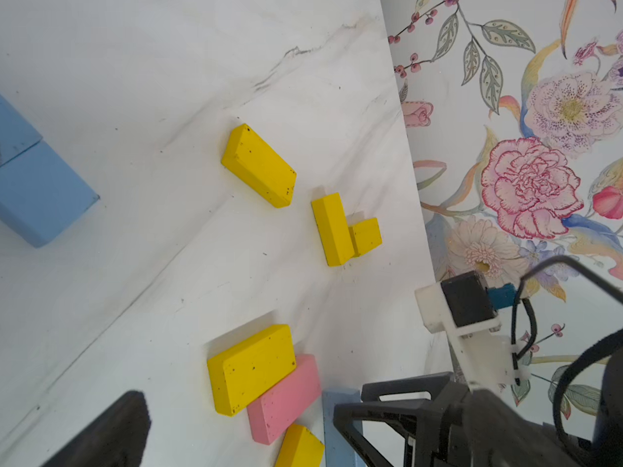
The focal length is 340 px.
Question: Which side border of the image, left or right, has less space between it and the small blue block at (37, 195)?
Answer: Left

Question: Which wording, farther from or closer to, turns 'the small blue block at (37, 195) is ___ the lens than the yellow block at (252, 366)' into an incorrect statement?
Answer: Farther from

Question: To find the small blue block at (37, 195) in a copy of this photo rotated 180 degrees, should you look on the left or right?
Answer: Right

